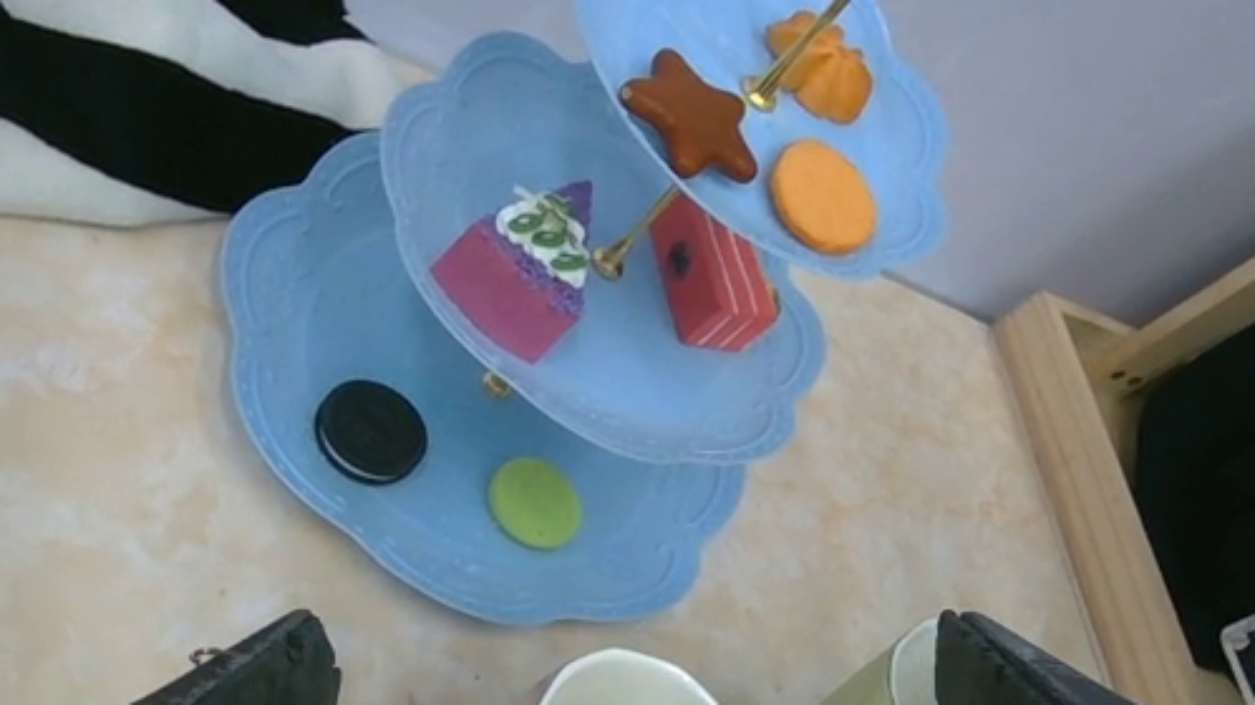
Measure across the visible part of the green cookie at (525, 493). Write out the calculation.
Physical size ~ 4.4 cm
Opposite edges: (500, 468), (570, 538)
Size in the image = sqrt((570 - 500)**2 + (538 - 468)**2) = 99 px
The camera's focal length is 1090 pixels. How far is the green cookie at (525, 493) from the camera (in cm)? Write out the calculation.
Distance from the camera = focal length * physical size / size in the image = 1090 * 4.4 / 99 = 48.4 cm
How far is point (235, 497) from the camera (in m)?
0.421
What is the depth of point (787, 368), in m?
0.465
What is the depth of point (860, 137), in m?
0.392
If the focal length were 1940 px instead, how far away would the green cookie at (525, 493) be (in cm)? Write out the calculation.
Distance from the camera = focal length * physical size / size in the image = 1940 * 4.4 / 99 = 86.2 cm
